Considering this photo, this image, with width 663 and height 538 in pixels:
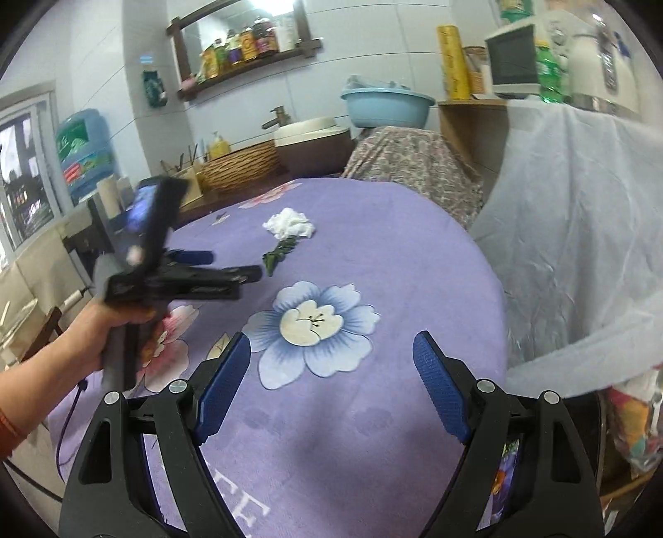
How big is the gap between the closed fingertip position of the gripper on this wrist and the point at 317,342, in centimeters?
10.2

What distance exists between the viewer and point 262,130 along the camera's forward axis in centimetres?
110.7

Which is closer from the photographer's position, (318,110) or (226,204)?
(226,204)

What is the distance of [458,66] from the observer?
2.263 ft

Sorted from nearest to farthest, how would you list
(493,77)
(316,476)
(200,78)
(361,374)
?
(316,476), (361,374), (493,77), (200,78)

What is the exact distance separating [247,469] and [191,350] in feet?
0.50

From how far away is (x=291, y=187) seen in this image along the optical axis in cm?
57.2

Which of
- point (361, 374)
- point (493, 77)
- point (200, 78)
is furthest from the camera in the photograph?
point (200, 78)

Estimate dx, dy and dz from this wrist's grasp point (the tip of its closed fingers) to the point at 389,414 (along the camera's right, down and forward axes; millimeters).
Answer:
(39, 66, 25)

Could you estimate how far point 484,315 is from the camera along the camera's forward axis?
0.664 ft

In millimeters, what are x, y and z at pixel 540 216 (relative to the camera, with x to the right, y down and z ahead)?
(447, -110, 402)

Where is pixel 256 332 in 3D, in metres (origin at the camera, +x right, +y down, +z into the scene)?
(-0.078, 0.067, 0.251)

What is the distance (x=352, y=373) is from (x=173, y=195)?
206 millimetres

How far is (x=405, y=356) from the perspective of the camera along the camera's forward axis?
192 millimetres

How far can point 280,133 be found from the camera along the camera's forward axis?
712 mm

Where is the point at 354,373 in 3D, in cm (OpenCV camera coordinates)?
(1.8, 8.4, 19.0)

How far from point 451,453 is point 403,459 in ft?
0.10

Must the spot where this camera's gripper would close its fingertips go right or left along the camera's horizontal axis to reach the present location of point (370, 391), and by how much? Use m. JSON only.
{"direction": "right", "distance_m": 0.027}

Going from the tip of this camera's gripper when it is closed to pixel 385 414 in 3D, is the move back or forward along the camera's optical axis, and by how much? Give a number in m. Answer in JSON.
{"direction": "forward", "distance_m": 0.026}

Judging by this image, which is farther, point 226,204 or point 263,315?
point 226,204

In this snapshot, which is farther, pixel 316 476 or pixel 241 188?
pixel 241 188

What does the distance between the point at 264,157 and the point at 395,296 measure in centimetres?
78.0

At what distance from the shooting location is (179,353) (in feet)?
0.78

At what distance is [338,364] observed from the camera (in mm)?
201

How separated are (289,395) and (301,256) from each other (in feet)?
0.69

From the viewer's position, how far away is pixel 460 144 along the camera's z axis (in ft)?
3.41

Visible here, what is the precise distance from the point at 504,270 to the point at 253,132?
1223mm
